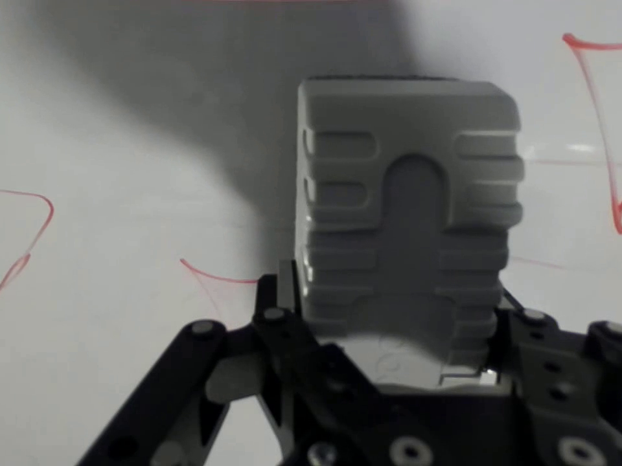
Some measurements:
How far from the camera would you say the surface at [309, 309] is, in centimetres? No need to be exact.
13 centimetres

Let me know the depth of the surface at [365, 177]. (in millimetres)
118 millimetres

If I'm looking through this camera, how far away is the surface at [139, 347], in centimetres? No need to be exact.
24 centimetres

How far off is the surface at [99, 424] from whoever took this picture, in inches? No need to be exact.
10 inches

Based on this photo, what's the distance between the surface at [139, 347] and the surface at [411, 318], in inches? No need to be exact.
7 inches

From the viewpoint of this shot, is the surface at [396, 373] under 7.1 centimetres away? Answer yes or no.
no

